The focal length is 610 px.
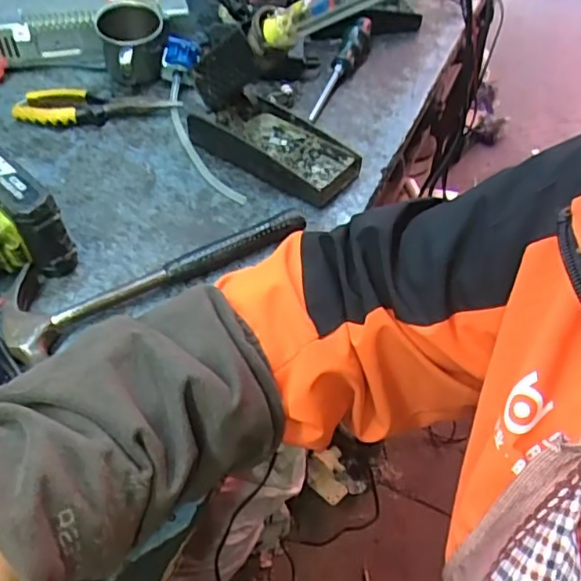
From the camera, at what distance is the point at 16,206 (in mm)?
434

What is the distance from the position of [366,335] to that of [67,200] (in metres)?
0.32

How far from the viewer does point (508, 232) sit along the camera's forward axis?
12.39 inches

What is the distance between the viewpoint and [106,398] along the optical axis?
11.45 inches

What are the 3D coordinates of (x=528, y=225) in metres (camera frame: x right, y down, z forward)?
(0.119, -0.033, 0.304)

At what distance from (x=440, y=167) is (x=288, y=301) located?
78.6 cm

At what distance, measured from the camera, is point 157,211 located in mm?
542

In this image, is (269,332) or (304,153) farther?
(304,153)

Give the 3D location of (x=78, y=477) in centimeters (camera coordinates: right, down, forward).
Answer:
(-9.4, 8.2, 26.9)

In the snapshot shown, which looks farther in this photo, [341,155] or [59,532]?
[341,155]

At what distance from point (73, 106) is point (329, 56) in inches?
13.72

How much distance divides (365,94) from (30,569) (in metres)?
0.60

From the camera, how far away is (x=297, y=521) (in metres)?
1.10

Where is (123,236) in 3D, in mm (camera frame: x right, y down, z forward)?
(-143, -47, 521)

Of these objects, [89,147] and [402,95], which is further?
[402,95]

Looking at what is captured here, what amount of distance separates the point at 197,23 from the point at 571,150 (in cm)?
66.2

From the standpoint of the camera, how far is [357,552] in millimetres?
1116

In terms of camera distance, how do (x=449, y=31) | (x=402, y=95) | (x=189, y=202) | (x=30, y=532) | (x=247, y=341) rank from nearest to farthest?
(x=30, y=532) → (x=247, y=341) → (x=189, y=202) → (x=402, y=95) → (x=449, y=31)

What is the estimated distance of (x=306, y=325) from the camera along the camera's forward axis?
36.3 centimetres

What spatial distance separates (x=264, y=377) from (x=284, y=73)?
0.48 m

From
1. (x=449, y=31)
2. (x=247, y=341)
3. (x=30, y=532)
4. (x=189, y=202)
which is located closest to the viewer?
(x=30, y=532)

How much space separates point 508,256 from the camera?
0.31 m

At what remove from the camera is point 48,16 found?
71.8cm
